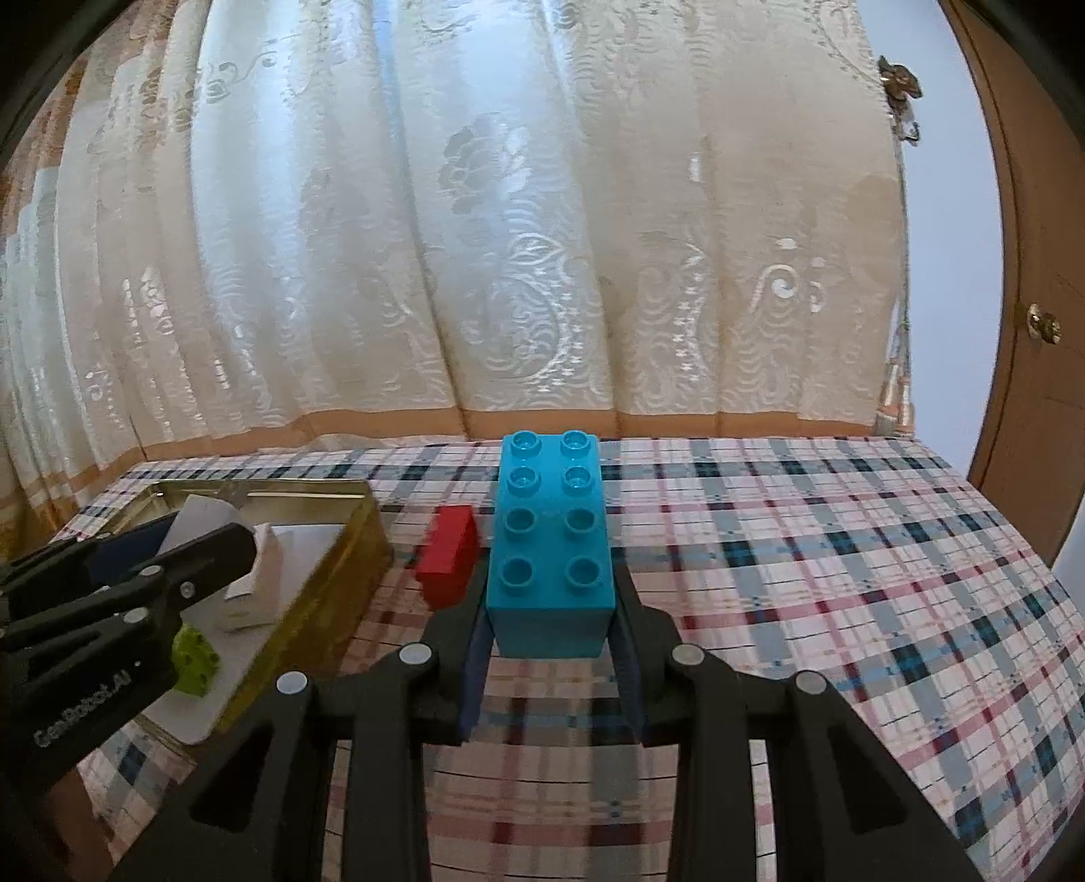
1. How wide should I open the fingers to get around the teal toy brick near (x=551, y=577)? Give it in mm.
30
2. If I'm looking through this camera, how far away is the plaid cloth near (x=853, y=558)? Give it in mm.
219
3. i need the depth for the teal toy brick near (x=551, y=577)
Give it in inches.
3.9
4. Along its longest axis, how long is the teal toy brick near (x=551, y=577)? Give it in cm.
7.0
